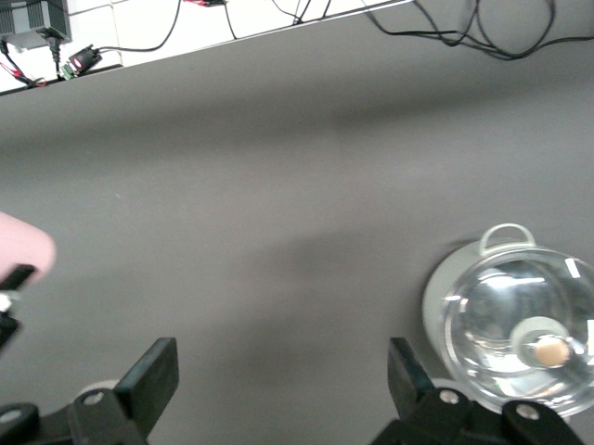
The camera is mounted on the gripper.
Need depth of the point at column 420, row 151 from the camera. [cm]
It's roughly 62.8cm from the lens.

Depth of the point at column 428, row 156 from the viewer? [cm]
Estimated at 62.7cm.

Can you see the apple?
No

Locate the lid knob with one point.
column 553, row 350

